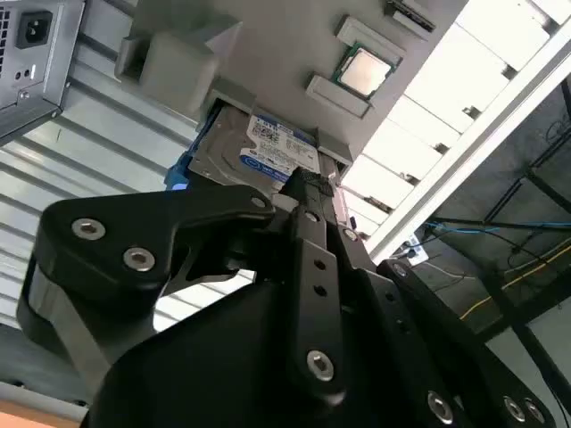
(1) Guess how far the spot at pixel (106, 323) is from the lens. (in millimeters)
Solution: Approximately 67 millimeters
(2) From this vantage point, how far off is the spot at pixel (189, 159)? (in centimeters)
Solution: Approximately 19.1 centimeters
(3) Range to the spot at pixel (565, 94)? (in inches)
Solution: Approximately 41.9 inches
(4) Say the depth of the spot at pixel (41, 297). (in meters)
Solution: Approximately 0.073 meters
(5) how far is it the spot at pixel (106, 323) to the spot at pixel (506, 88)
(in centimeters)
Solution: Approximately 34.9 centimeters
